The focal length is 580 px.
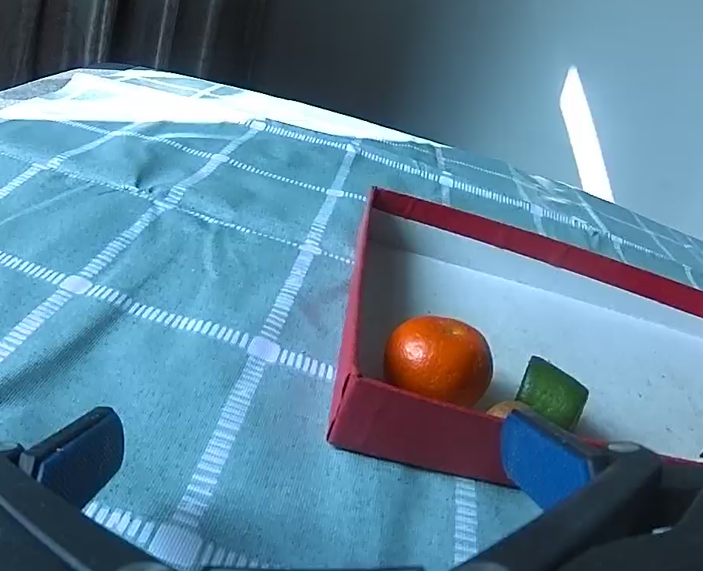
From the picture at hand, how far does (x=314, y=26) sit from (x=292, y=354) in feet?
3.75

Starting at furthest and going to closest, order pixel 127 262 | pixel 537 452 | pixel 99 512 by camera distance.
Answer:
pixel 127 262
pixel 99 512
pixel 537 452

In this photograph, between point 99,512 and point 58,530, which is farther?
point 99,512

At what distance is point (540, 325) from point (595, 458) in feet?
0.75

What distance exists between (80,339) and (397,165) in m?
0.36

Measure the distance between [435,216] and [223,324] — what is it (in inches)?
6.33

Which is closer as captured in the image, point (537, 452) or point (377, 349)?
point (537, 452)

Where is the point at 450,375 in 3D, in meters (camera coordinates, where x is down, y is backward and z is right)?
(0.033, -0.209, 0.037)

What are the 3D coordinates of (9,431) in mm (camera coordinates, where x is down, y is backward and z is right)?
(48, -156, -108)

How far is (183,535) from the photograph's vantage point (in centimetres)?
15.0

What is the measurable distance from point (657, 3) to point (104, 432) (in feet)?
4.00

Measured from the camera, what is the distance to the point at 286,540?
160 millimetres

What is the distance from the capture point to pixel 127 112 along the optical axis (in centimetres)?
46.3

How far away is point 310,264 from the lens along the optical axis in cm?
31.2

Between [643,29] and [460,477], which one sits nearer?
[460,477]

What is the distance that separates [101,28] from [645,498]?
93.1cm

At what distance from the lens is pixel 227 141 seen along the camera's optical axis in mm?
454

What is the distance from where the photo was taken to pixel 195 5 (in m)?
1.06

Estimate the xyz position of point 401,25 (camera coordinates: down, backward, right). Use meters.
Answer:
(-0.557, -1.145, 0.113)

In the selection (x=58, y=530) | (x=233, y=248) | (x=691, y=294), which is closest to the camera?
(x=58, y=530)

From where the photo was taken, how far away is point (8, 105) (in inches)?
16.14

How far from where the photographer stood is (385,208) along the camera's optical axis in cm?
34.6

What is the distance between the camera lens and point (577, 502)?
0.08 metres
